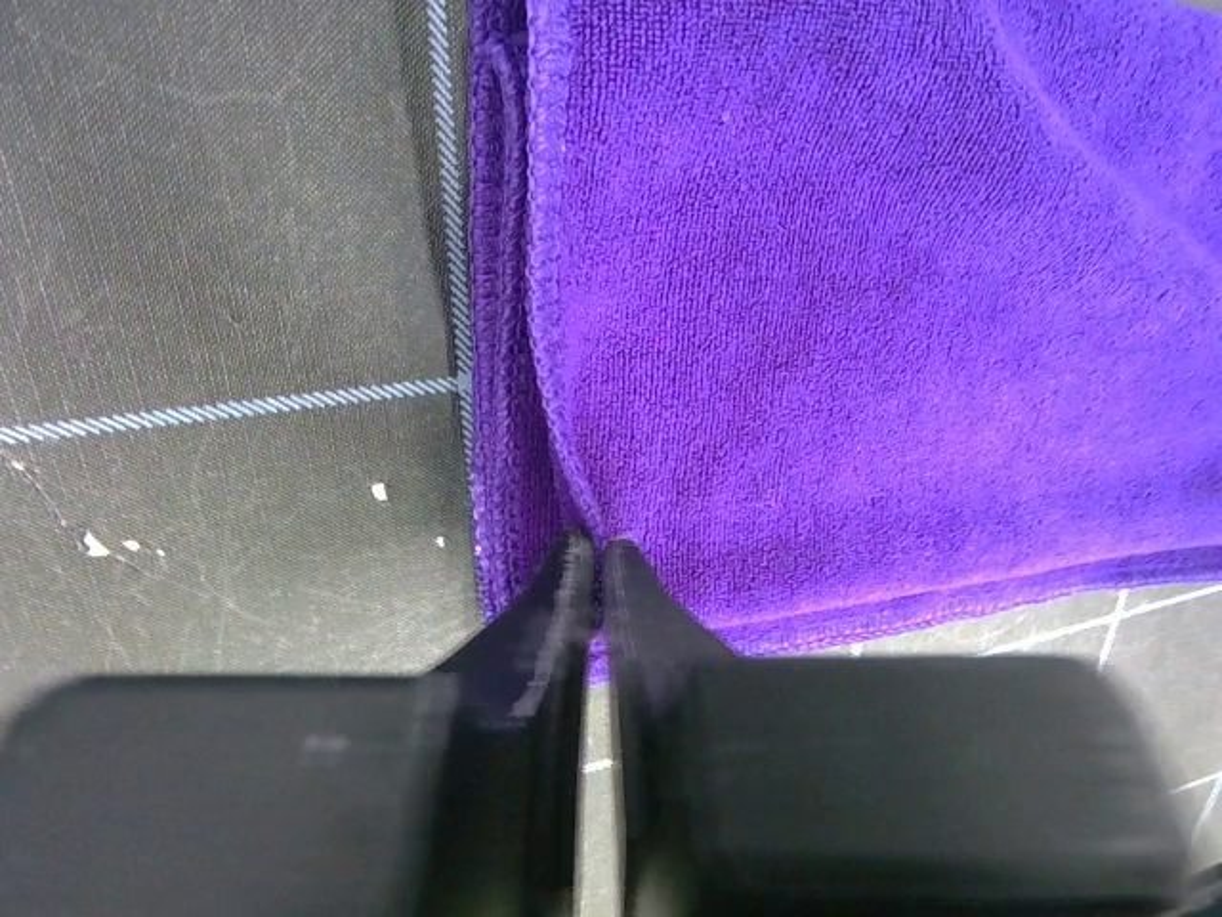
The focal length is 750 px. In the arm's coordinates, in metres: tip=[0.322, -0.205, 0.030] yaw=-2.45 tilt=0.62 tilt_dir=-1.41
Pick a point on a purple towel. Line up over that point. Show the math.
Purple towel: at (850, 277)
Where the gripper would land: (583, 537)
Offset right in the picture ≈ 0.056 m
Offset up in the picture ≈ 0.051 m
Picture right, in the arm's axes = (cos(yaw), sin(yaw)) = (cos(-2.45), sin(-2.45)) = (-0.770, -0.638)
Picture up, in the arm's axes = (-sin(yaw), cos(yaw)) = (0.638, -0.770)
Move = offset right * picture right + offset up * picture up = 0.056 * (-0.770, -0.638) + 0.051 * (0.638, -0.770) = (-0.011, -0.075) m
Goal = tip + move = (0.322, -0.205) + (-0.011, -0.075) = (0.311, -0.280) m
Distance to move = sqrt((-0.011)^2 + (-0.075)^2) = 0.076 m
Already lined up (within 0.02 m)? 0.076 >= 0.02, so no
